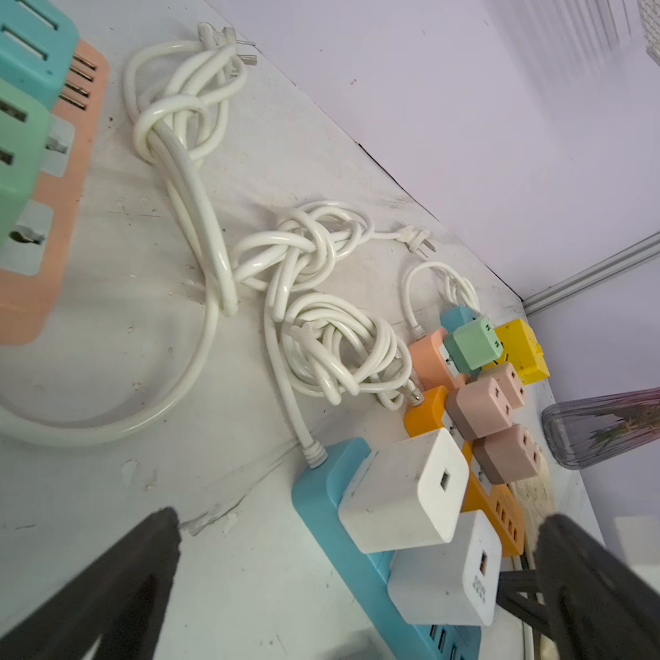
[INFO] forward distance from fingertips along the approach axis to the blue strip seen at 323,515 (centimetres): 8.1
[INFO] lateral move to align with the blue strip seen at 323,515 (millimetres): left 23
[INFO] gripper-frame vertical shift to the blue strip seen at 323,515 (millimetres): down 98
